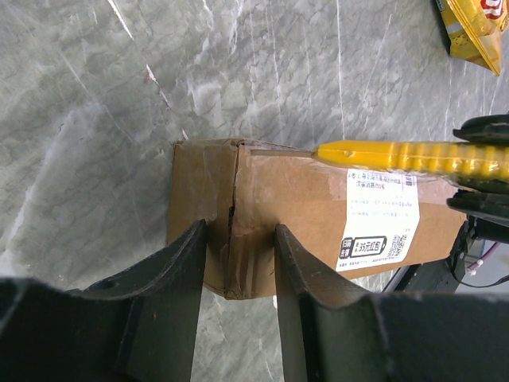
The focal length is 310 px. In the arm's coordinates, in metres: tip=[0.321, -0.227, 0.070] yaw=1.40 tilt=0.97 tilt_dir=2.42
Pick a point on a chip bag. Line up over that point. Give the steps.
Chip bag: at (474, 33)
Going straight down, the gripper lands at: (241, 229)
Offset right in the picture ≈ 0.329 m
Offset up in the picture ≈ 0.176 m
Picture right, in the arm's axes = (cos(yaw), sin(yaw)) = (cos(1.40), sin(1.40)) = (0.170, 0.985)
Picture up, in the arm's axes = (-sin(yaw), cos(yaw)) = (-0.985, 0.170)
Move = offset right × picture right + offset up × picture up = 0.329 × (0.170, 0.985) + 0.176 × (-0.985, 0.170) = (-0.117, 0.354) m
Target = tip + move = (0.321, -0.227) + (-0.117, 0.354) = (0.204, 0.127) m
Distance to move = √((-0.117)² + 0.354²) = 0.373 m
Lined up before the move (within 0.02 m)? 0.373 ≥ 0.02, so no
